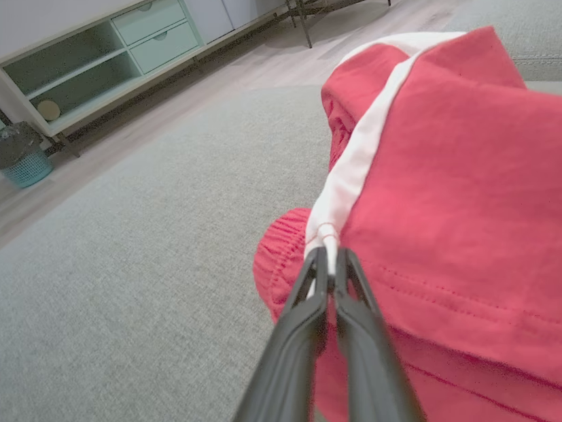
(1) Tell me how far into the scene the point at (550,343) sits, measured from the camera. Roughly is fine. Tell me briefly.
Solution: 8 centimetres, roughly.
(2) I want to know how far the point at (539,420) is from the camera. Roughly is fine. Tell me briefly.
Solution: 8 centimetres.
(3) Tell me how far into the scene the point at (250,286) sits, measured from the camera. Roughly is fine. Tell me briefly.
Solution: Close to 18 centimetres.
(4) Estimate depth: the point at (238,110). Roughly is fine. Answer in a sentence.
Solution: The camera is 43 centimetres from the point at (238,110).
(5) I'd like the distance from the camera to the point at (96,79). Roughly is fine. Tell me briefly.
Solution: 194 centimetres or so.
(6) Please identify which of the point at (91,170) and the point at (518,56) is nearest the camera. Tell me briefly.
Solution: Closer: the point at (518,56)
